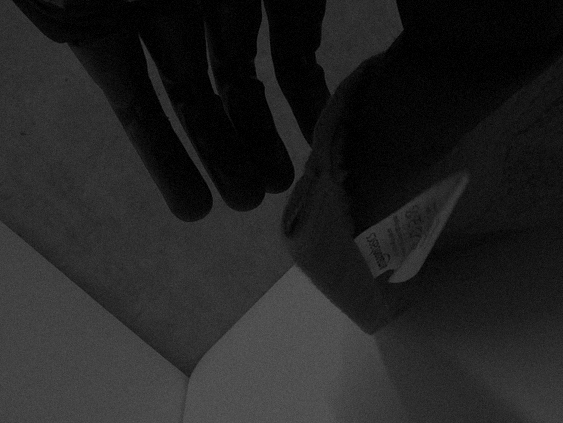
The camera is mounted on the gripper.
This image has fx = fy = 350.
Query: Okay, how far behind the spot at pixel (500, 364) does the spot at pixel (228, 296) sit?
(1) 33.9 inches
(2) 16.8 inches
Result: (2) 16.8 inches
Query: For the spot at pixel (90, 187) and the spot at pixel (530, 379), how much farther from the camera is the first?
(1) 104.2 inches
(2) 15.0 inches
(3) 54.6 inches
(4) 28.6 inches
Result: (2) 15.0 inches
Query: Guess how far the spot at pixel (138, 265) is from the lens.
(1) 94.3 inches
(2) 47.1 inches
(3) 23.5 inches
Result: (3) 23.5 inches
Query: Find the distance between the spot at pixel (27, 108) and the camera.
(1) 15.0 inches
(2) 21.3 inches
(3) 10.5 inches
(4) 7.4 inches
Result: (2) 21.3 inches
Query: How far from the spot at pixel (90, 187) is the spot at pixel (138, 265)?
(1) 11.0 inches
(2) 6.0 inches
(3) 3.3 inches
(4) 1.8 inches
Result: (2) 6.0 inches
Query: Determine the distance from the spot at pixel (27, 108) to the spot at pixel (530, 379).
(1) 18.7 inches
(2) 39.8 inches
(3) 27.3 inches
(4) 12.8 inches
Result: (3) 27.3 inches
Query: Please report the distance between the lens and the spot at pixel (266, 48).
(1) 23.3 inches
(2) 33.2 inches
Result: (1) 23.3 inches
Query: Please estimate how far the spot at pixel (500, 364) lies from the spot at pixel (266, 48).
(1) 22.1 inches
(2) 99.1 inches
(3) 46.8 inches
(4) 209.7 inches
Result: (1) 22.1 inches
